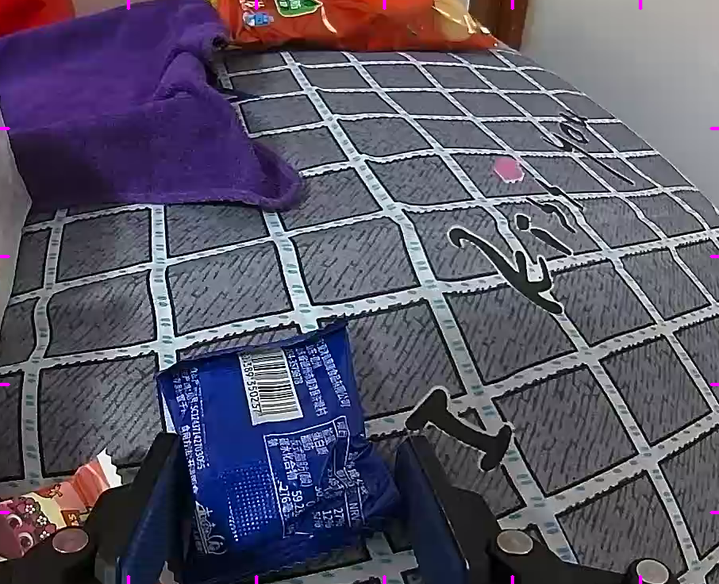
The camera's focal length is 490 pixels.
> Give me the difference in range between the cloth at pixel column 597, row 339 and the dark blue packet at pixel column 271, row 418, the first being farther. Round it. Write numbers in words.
Four centimetres
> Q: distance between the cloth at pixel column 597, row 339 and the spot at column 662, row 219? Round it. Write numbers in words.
Eleven centimetres
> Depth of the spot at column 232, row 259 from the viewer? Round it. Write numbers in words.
Sixteen centimetres
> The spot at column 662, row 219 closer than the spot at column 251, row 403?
No
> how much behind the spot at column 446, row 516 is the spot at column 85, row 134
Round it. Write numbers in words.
Eight centimetres
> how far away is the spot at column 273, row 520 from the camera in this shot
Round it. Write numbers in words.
Nine centimetres
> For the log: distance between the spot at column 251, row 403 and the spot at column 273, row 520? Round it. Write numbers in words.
Three centimetres
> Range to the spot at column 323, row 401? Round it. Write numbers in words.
Eleven centimetres
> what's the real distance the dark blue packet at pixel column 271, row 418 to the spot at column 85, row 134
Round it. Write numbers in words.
Fourteen centimetres
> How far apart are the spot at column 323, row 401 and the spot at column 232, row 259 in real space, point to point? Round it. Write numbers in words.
Seven centimetres
